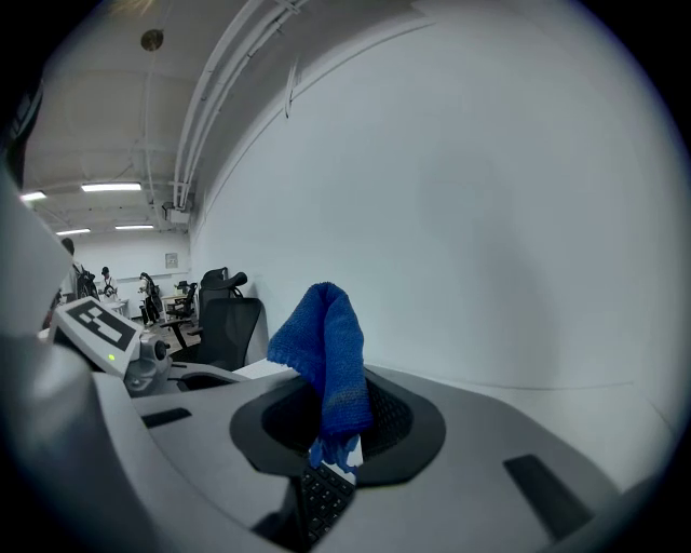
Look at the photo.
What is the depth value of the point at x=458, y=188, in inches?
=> It's roughly 12 in from the lens.
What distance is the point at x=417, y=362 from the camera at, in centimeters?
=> Its depth is about 40 cm.
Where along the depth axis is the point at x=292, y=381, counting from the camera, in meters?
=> Around 0.07 m.
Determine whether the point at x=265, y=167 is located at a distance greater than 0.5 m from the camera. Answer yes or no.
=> yes
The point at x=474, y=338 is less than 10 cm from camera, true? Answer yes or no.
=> no
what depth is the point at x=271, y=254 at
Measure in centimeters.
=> About 78 cm from the camera.
